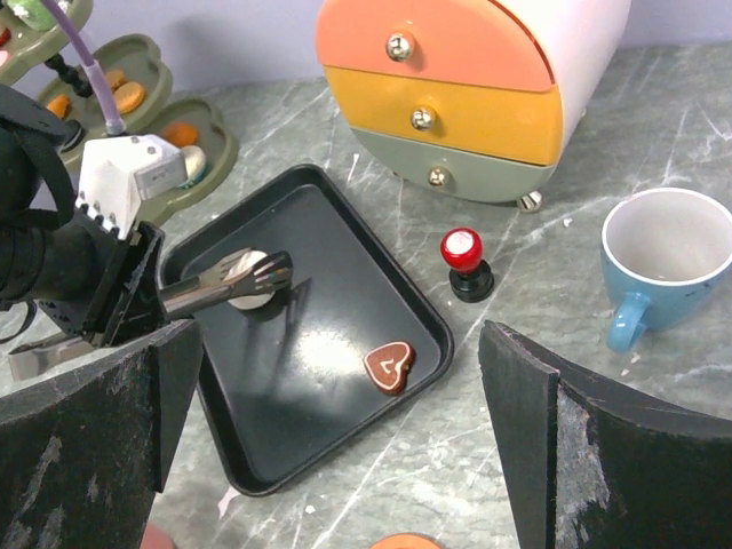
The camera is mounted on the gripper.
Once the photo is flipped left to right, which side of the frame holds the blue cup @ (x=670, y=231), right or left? Left
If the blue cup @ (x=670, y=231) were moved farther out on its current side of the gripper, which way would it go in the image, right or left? Right
